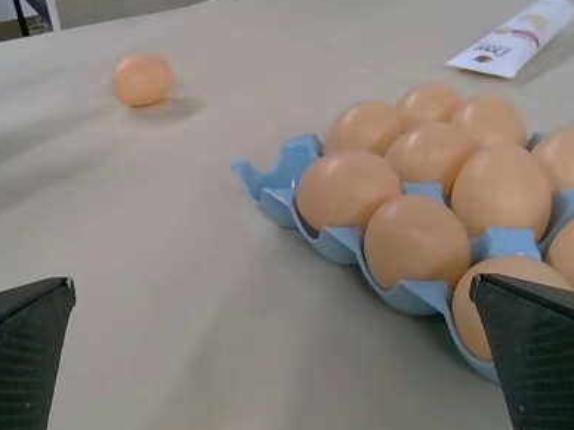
What depth would a depth sensor at the camera report for the carton at (278,176)? Give it in centimetres.
=> 34.8
what depth is point (132,160) at
Give it in centimetres.
=> 42.0
how about point (364,353), is it farther than 42 centimeters from the camera
Write 1 for yes and 0 for no.
=> 0
From the camera, how far is point (416,194)? Give it in centimetres.
=> 26.9
How far does point (31,136) lie from the point of view of this shot? Give it in centimetres.
=> 46.6
What's the camera's distance to point (425,271)? Give it in centimetres.
=> 24.8
Compare point (12,300) with point (250,274): which one is closer to the camera?
=> point (12,300)
From the carton at (278,176), how far is point (31,136)? Give it in centimetres.
=> 23.8
